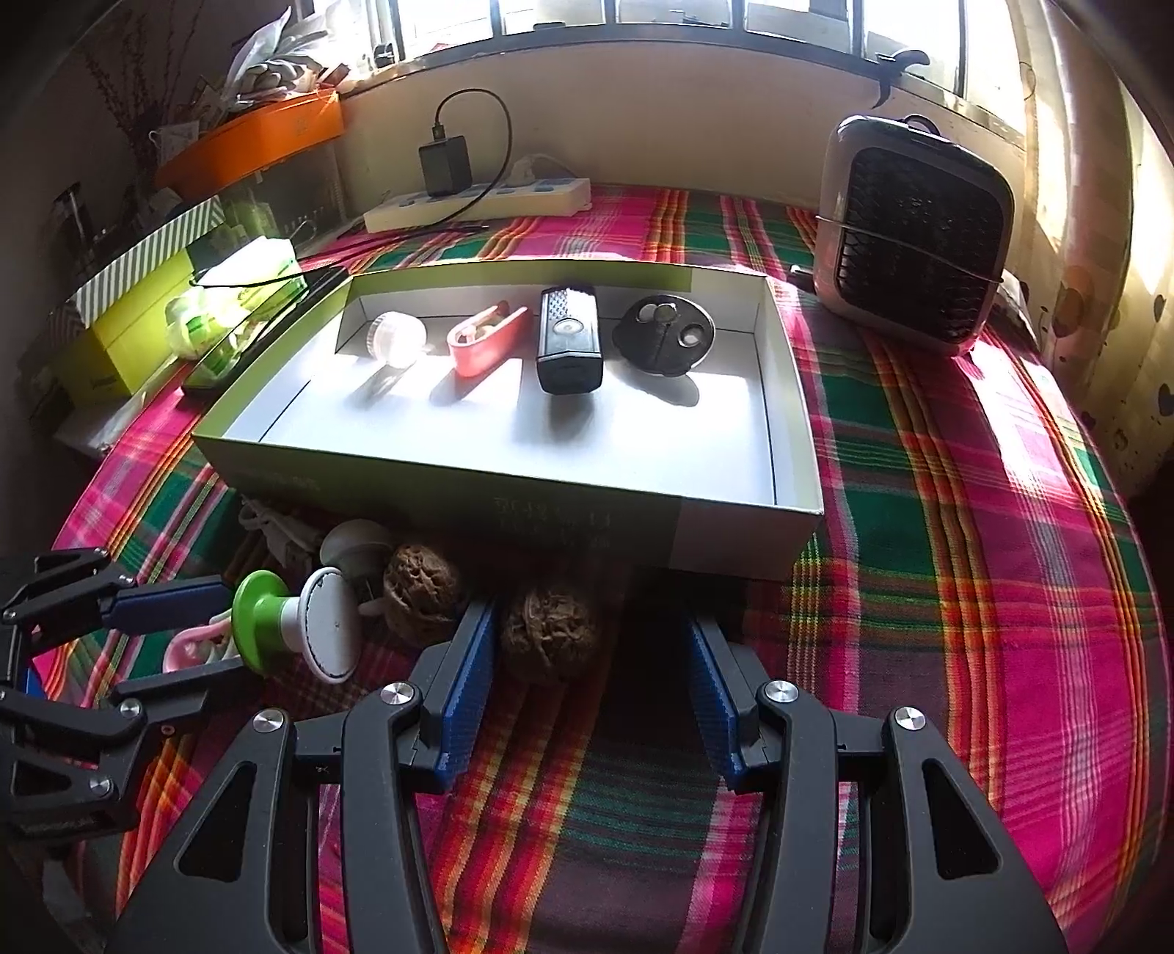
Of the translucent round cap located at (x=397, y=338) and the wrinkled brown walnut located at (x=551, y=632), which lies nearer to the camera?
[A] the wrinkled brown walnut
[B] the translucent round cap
[A]
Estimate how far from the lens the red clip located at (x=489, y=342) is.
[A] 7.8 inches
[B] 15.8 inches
[A]
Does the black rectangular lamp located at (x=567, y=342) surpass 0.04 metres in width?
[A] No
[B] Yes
[A]
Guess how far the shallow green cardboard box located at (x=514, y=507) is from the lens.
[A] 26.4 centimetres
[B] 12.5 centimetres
[B]
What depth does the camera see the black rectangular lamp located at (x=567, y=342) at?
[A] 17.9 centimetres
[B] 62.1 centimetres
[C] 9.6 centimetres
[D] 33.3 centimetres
[A]
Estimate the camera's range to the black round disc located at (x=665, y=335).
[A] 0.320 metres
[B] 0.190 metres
[B]
